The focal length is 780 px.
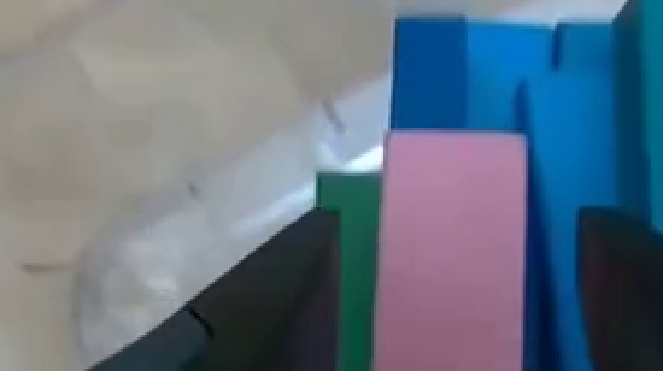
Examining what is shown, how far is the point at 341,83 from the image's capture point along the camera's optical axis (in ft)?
0.635

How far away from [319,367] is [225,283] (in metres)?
0.016

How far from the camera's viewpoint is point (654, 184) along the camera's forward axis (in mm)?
124

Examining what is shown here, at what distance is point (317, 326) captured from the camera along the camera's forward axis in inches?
3.46

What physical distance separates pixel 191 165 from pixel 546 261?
0.094 meters

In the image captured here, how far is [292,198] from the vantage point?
7.60 inches

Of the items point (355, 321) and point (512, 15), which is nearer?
point (355, 321)

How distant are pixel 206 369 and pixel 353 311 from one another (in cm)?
10.2

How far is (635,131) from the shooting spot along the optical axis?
132 mm

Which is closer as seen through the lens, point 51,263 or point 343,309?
point 343,309

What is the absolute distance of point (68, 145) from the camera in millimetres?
205

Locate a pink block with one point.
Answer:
[449,316]

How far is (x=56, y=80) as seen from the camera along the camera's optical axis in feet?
0.679

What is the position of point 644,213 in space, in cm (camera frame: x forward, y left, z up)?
(12.6, -5.1, -0.5)

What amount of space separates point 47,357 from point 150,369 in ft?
0.486

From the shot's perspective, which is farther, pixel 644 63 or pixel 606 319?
pixel 644 63

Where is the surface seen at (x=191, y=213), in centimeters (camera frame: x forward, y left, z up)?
(19.7, 3.4, -0.6)

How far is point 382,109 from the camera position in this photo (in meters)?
0.191
